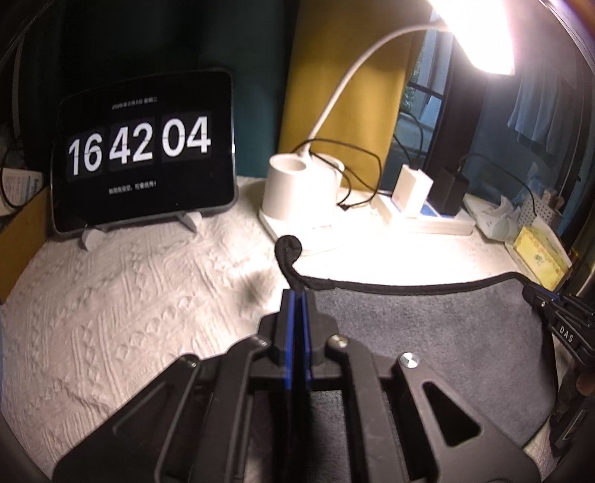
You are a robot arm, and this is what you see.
Question: Depth to the spot at column 273, row 125, please. Answer in inches. Use a full sentence.
Answer: Looking through the camera, the spot at column 273, row 125 is about 11.2 inches away.

Question: What distance separates the white textured cloth near column 111, row 297 from the camera, in inches? Use a full sentence.
Answer: The camera is separated from the white textured cloth near column 111, row 297 by 5.8 inches.

Question: What depth does the camera see the tablet clock near column 143, row 148 at, in inches? Use a full sentence.
Answer: The tablet clock near column 143, row 148 sits 7.9 inches from the camera.

Question: Point to a grey towel, then give the depth in inches.
Answer: column 427, row 334, 5.1 inches

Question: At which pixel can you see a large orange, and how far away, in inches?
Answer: I can't spot any large orange.

Question: How far away does the spot at column 202, row 64 sit from the point where this was shot, in inches? Use a full sentence.
Answer: Seen from the camera, the spot at column 202, row 64 lies at a depth of 8.1 inches.

